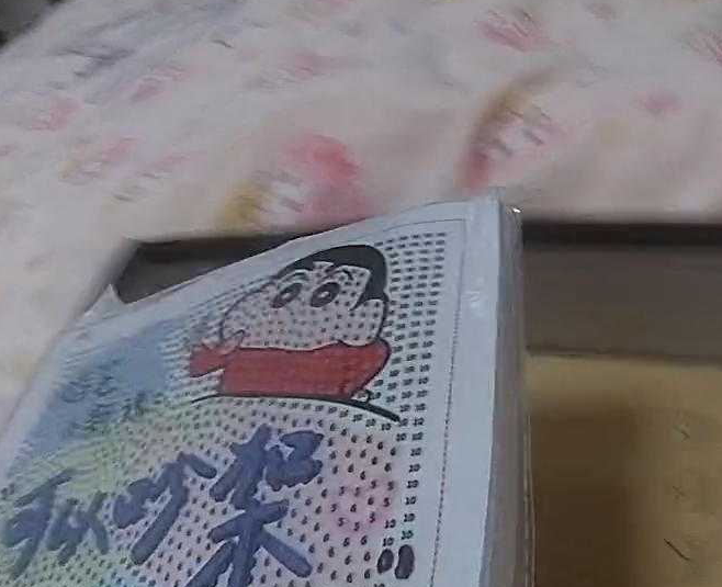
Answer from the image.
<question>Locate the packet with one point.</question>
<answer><266, 562></answer>
